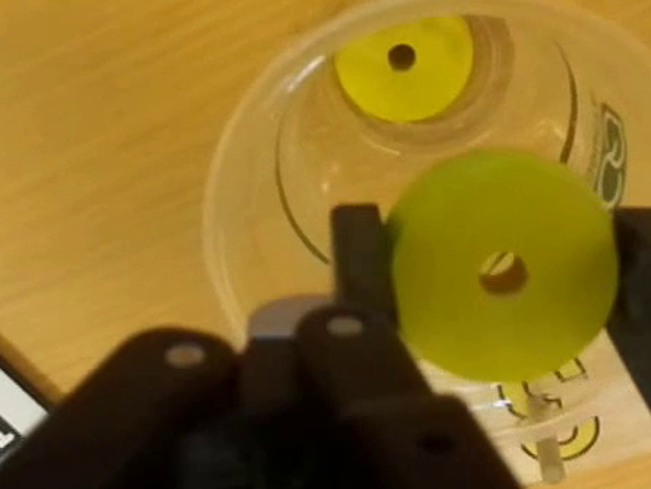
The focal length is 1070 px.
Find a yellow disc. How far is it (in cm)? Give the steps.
Position in the image: (403, 66)
Edges: (344, 89), (473, 56)
Size in the image = √((473 - 344)² + (89 - 56)²) = 133 px
Actual size ≈ 3.5 cm
Distance from the camera = focal length × actual size / size in the image = 1070 × 3.5 / 133 = 28.2 cm
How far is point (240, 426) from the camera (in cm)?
11.6
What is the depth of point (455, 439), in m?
0.097
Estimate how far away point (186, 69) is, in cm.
30.1
